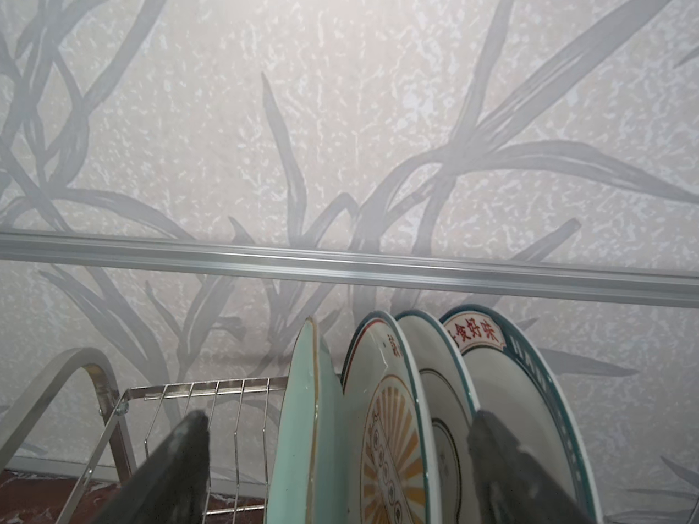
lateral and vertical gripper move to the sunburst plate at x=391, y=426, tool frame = Right by 4.0 cm / down by 13.9 cm
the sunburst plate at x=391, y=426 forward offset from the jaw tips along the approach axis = 9.8 cm
